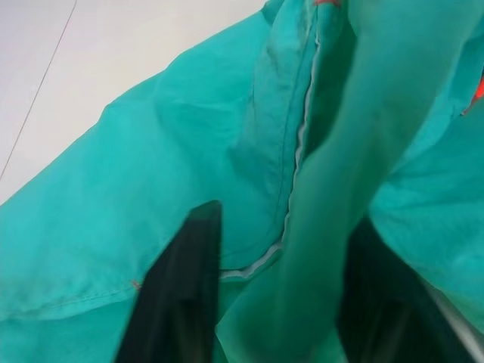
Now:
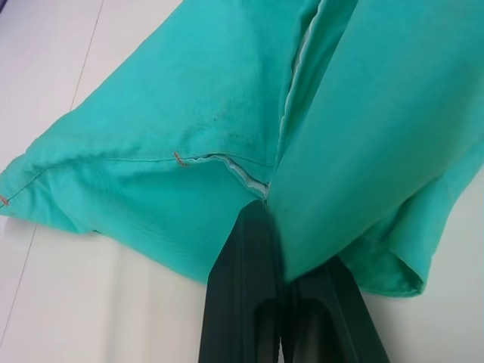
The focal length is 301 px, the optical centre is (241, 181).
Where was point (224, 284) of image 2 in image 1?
on the gripper
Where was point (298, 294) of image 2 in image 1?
on the gripper
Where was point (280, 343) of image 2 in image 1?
on the gripper
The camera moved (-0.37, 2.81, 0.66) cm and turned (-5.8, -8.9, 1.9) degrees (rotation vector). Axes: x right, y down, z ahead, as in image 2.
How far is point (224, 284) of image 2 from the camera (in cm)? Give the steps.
Match in image 1: it moves with the camera, so can't triangulate
Estimated depth ≈ 6.1 cm
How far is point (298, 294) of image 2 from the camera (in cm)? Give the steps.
Match in image 1: it moves with the camera, so can't triangulate
Estimated depth ≈ 6.1 cm
